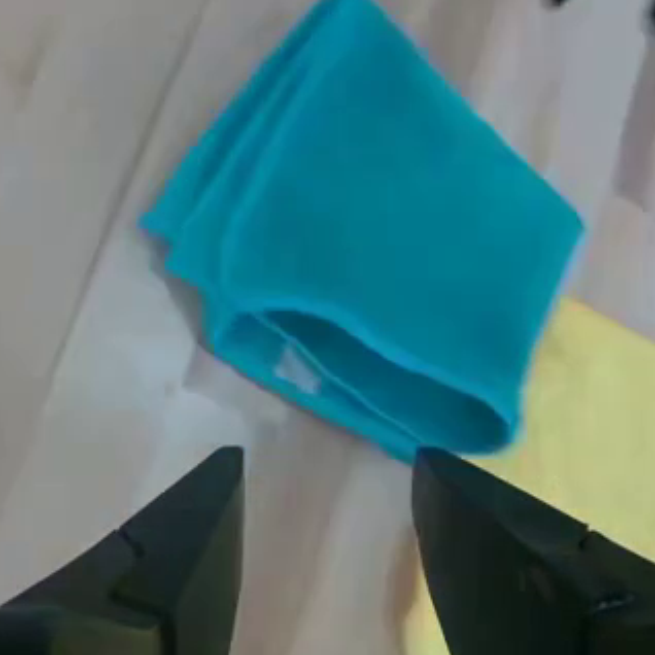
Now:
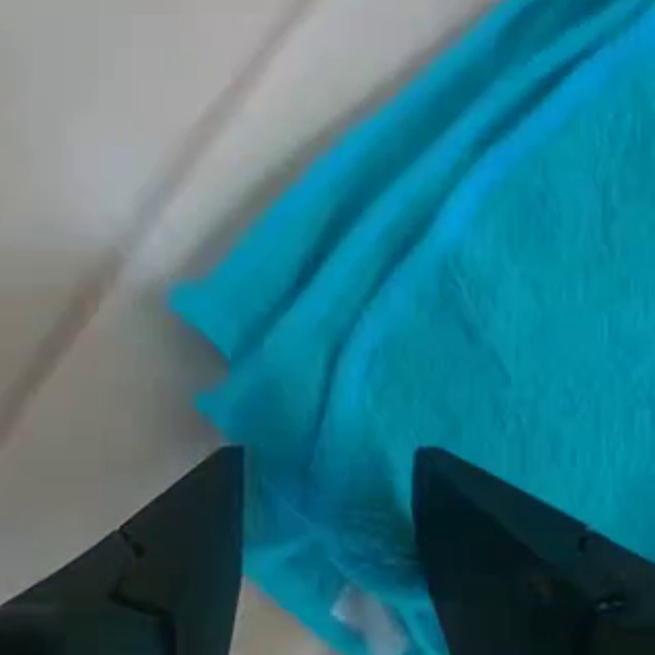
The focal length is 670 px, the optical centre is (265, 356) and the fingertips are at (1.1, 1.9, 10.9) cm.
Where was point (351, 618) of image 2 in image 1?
[290, 375]
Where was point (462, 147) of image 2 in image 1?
[273, 103]
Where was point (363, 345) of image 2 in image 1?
[234, 224]
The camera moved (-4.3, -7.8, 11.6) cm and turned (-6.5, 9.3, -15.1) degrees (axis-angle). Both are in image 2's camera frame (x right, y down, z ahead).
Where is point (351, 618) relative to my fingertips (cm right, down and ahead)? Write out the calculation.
In image 1: (290, 375)
Lens distortion: small
Corrected for the turn = (290, 375) rotated by (6.5, -9.3, 15.1) degrees = (186, 291)
Parallax in y = 291 - 618 = -327 px
Pixels from centre = 291 - 356 = -65 px
Depth = (focal length * move down - pixels from centre * move ahead) / parallax = (670 * (-7.8) - (-65) * 11.6) / (-327) = (-5226 - (-754)) / (-327) = -4472 / (-327) = 13.7 cm
Right of the camera = (x - centre x) * depth / focal length = (351 - 265) * 13.7 / 670 = 1.8 cm
Down from the camera = (y - centre y) * depth / focal length = (618 - 356) * 13.7 / 670 = 5.4 cm
From the fingertips = (right, down, depth) - fingertips = (1.8, 5.4, 13.7) - (1.1, 1.9, 10.9) = (0.7, 3.5, 2.8) cm
Would closing now pinch that exact spot? no
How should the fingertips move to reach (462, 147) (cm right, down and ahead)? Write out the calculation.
In image 1: (273, 103)
Lens distortion: small
Corrected for the turn = (273, 103) rotated by (6.5, -9.3, 15.1) degrees = (242, 9)
Parallax in x = 242 - 462 = -220 px
Pixels from centre = 242 - 265 = -23 px
Depth = (focal length * move right - pixels from centre * move ahead) / parallax = (670 * (-4.3) - (-23) * 11.6) / (-220) = (-2881 - (-266.8)) / (-220) = -2614.2 / (-220) = 11.9 cm
Right of the camera = (x - centre x) * depth / focal length = (462 - 265) * 11.9 / 670 = 3.5 cm
Down from the camera = (y - centre y) * depth / focal length = (147 - 356) * 11.9 / 670 = -3.7 cm
From the fingertips = (right, down, depth) - fingertips = (3.5, -3.7, 11.9) - (1.1, 1.9, 10.9) = (2.4, -5.6, 1.0) cm
Would closing now pinch that exact spot? no
